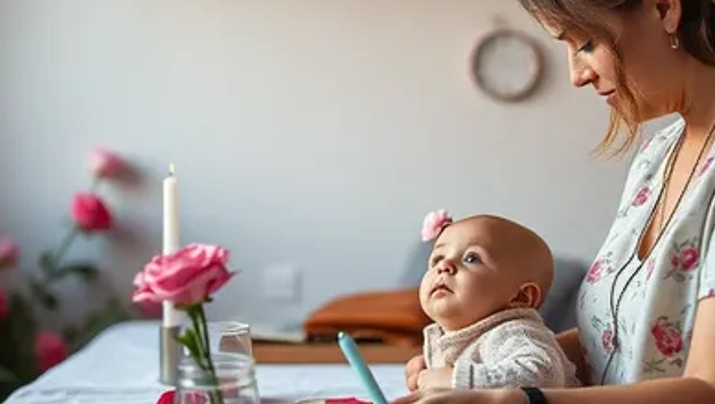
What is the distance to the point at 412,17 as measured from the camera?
361 cm

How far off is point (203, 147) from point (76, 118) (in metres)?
0.39

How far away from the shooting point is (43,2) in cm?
358

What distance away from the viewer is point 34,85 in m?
3.59

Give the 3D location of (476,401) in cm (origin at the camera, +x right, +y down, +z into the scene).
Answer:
(12, 20, 121)

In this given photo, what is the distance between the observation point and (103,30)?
3589mm

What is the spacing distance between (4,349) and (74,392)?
183 centimetres

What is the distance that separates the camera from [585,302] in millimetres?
1589

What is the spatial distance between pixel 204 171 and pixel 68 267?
1.61 ft

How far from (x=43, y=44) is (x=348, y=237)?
1088 mm

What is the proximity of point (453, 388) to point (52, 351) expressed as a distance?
217 centimetres

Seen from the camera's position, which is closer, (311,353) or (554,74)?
(311,353)

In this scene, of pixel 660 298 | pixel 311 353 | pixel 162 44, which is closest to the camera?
pixel 660 298

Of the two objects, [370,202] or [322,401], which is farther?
[370,202]

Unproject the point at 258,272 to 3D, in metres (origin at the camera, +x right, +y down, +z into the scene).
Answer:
(-0.30, 0.21, 3.62)

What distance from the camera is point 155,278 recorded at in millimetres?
981

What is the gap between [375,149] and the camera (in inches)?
143

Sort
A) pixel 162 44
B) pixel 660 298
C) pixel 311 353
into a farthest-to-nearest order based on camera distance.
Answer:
pixel 162 44, pixel 311 353, pixel 660 298

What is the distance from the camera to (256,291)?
3.62 m

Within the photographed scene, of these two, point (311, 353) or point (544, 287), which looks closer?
point (544, 287)

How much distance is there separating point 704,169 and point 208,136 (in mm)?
2368

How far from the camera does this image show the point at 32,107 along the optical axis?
3592 mm

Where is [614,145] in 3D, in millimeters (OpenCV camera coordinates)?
(774, -170, 3722)
